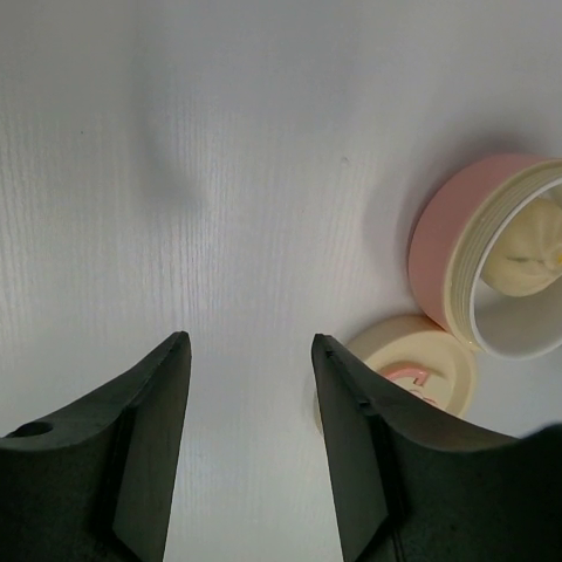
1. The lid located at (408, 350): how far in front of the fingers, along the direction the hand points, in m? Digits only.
0.075
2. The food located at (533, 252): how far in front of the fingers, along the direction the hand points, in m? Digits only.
0.094
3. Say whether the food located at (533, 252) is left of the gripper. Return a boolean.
False
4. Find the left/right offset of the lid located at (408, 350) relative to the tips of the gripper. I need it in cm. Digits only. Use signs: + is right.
9.5
